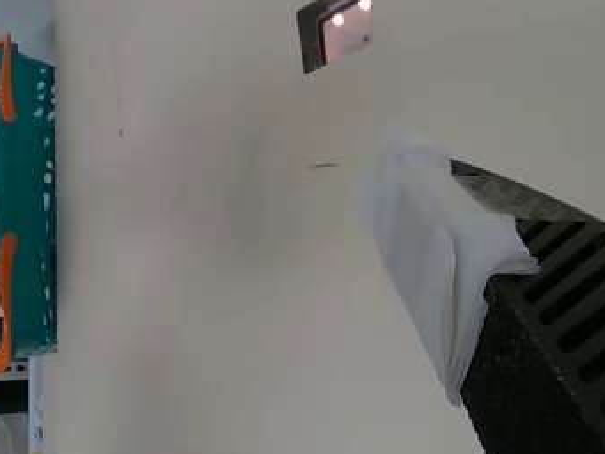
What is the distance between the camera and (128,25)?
657mm

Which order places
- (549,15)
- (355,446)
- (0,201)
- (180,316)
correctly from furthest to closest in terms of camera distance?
(0,201) > (180,316) > (355,446) > (549,15)

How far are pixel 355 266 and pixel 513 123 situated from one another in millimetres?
132

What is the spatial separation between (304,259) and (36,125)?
402 mm

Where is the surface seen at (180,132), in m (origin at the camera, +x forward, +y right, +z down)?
(0.593, -0.106, -0.082)

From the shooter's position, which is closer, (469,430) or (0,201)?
(469,430)

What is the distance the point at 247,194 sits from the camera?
532 millimetres

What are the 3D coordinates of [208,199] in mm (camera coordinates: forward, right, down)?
(562, -77, -22)

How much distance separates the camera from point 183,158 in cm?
58.6

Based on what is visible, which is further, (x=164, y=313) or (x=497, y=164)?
(x=164, y=313)

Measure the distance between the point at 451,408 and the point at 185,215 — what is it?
10.64 inches

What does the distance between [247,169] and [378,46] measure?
0.457 ft

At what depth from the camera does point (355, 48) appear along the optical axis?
473mm

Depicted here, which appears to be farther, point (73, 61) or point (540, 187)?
point (73, 61)

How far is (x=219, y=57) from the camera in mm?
565

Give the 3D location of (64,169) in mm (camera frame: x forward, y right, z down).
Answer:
(719, -255, -61)

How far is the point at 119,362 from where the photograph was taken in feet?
2.054

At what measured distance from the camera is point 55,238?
2.359ft

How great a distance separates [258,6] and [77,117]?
0.273m

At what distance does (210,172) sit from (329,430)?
0.219 metres

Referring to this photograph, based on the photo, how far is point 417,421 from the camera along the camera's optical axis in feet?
1.395

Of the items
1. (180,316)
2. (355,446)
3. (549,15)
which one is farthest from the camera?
(180,316)

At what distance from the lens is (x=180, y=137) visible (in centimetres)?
59.2
